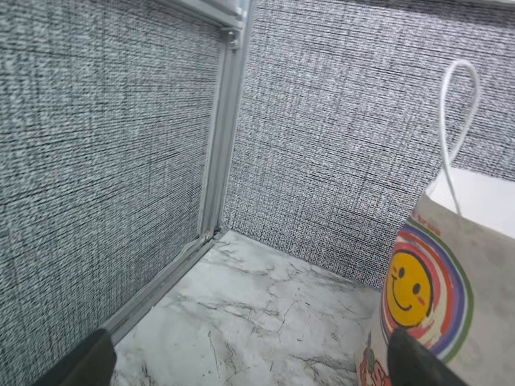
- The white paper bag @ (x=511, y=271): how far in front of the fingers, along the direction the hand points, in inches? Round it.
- Around 2in to go.
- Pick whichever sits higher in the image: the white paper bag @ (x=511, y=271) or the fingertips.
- The white paper bag @ (x=511, y=271) is higher in the image.
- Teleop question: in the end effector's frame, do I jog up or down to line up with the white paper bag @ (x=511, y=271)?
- It's down in the gripper's frame.
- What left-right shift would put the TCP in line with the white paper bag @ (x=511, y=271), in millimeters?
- I'd say 147mm to the right.
